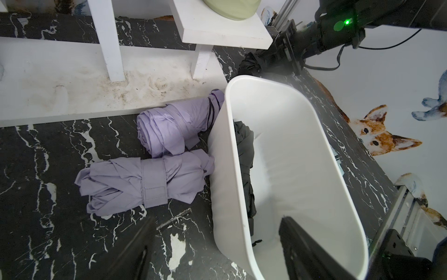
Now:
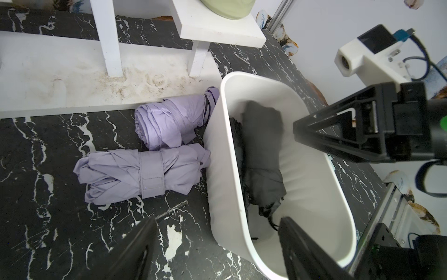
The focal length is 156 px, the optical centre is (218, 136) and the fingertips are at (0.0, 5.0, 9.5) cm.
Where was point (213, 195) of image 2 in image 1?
[216, 202]
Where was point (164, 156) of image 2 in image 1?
[166, 165]
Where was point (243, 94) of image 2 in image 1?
[249, 98]
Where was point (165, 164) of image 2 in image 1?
[168, 173]
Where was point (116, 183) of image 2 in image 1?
[118, 194]
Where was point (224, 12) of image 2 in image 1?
[228, 13]
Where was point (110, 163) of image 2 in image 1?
[112, 174]
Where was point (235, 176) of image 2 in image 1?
[238, 183]
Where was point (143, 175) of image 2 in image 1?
[146, 184]
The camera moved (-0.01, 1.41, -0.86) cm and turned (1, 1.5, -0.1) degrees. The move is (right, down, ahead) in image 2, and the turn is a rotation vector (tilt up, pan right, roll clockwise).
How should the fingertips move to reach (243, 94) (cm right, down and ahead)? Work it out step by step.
In image 1: (249, 98)
Lens distortion: small
Corrected for the turn = (249, 98) rotated by (-1, -1.5, 0.1) degrees = (245, 101)
Shift in y = 101 − 94 = 7 px, too small to triangulate
Estimated depth ≈ 27.1 cm
Right of the camera ≈ 4.4 cm
Down from the camera ≈ -6.8 cm
Offset = (right, down, depth) − fingertips = (4.4, -6.8, 27.1) − (0.0, 5.0, 9.5) = (4.4, -11.8, 17.6) cm
Is that point where the fingertips would close? no
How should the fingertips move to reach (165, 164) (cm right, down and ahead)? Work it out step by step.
In image 1: (168, 173)
Lens distortion: small
Corrected for the turn = (168, 173) rotated by (-1, -1.5, 0.1) degrees = (163, 176)
Shift in y = 176 − 164 = 12 px
Pixels from centre = 176 − 136 = 40 px
Depth = (focal length × move down − pixels from centre × move ahead) / shift = (156 × 1.41 − 40 × (-0.86)) / 12 = (219.96 − (-34.4)) / 12 = 254.36 / 12 = 21.2 cm
Right of the camera ≈ -7.2 cm
Down from the camera ≈ 3.5 cm
Offset = (right, down, depth) − fingertips = (-7.2, 3.5, 21.2) − (0.0, 5.0, 9.5) = (-7.2, -1.5, 11.7) cm
Is that point where the fingertips would close? no
